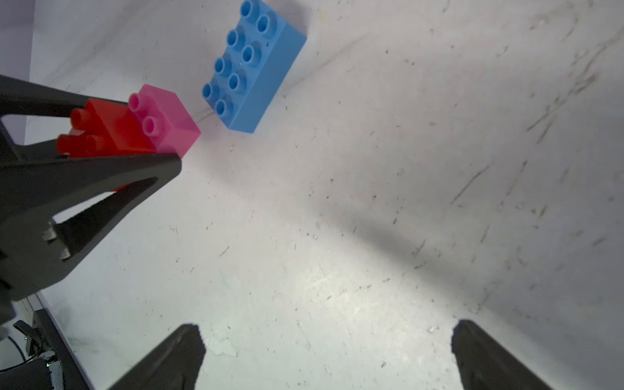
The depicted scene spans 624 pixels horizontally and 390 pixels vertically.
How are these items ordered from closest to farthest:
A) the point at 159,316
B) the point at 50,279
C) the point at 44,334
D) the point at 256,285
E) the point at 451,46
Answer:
the point at 451,46, the point at 50,279, the point at 256,285, the point at 159,316, the point at 44,334

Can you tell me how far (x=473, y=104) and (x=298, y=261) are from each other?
113mm

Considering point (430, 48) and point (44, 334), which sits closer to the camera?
point (430, 48)

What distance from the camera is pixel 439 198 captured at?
116 millimetres

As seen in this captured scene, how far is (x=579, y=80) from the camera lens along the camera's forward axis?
0.089 metres

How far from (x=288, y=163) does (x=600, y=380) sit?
0.500 ft

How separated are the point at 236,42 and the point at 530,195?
152 mm

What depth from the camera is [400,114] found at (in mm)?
123

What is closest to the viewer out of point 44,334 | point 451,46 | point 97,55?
point 451,46

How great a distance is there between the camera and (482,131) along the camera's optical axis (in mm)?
106

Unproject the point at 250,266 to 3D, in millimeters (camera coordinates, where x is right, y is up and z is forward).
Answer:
(-39, -42, 180)

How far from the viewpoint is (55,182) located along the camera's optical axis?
0.358ft

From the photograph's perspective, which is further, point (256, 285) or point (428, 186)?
point (256, 285)

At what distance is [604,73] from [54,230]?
0.216 meters

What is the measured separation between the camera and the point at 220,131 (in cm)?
19.1

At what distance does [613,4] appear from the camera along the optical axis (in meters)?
0.084

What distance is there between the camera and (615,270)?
0.088m

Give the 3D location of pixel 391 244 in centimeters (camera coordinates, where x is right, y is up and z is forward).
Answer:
(3.8, -2.1, 12.9)

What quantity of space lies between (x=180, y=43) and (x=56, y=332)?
39.1 cm

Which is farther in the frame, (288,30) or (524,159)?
(288,30)

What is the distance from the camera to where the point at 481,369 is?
0.260 ft

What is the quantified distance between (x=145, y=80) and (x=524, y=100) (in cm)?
27.5

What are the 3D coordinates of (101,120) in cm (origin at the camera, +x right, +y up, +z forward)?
(-9.8, 3.3, 13.0)
